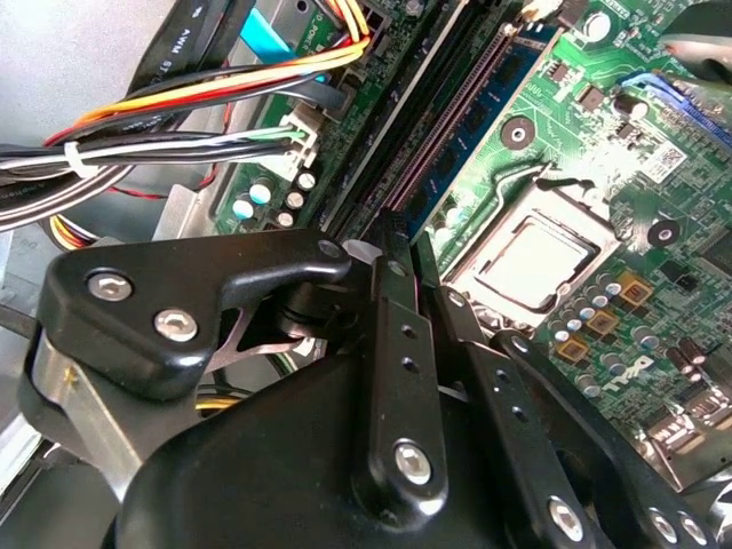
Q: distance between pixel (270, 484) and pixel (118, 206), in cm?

17.3 centimeters

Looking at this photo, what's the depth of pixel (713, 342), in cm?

20.5 centimeters

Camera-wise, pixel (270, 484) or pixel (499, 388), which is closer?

Pixel (270, 484)

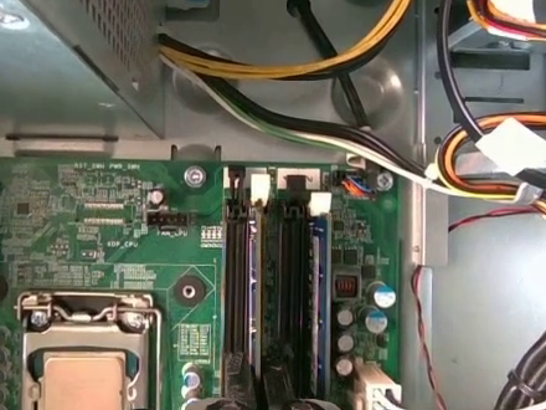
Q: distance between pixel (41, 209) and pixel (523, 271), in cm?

19.8 centimeters

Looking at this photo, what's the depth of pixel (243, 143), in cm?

19.4 centimeters

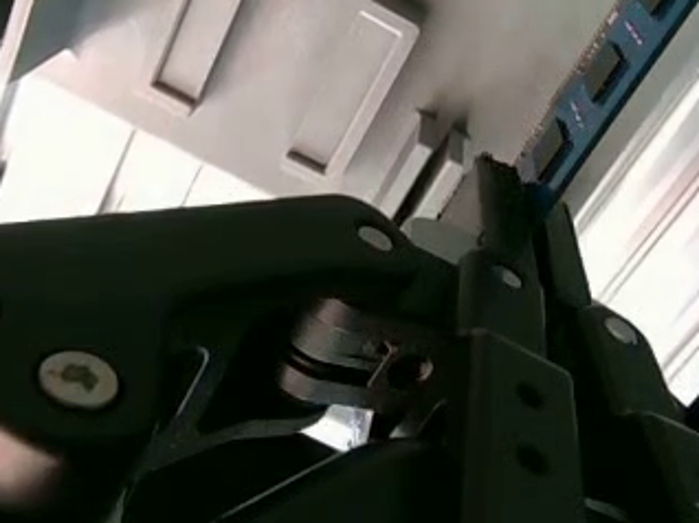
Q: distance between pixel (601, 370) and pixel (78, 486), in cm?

6.9 centimeters

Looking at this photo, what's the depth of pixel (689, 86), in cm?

25.4 centimeters

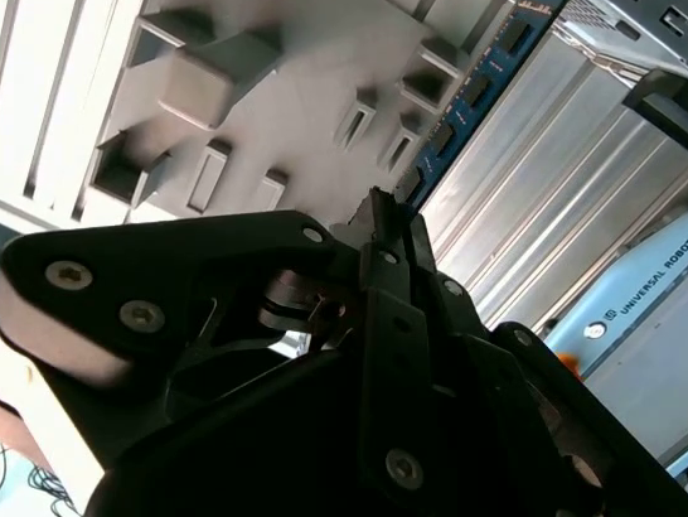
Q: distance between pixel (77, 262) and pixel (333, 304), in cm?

5.4 centimeters

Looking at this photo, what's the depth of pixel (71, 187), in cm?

40.4 centimeters

